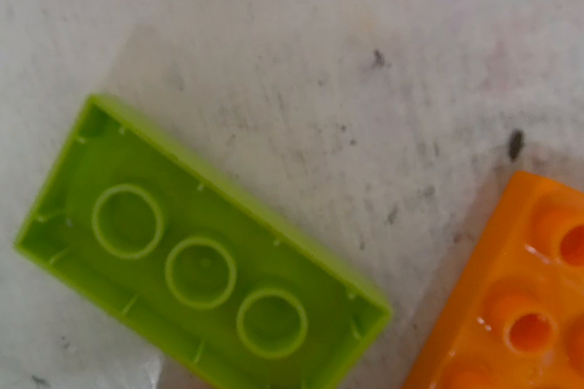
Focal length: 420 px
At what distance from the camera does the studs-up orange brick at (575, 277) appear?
7.6 cm
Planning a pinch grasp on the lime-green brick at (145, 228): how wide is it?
3.4 cm
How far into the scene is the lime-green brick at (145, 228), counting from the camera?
8.3 cm
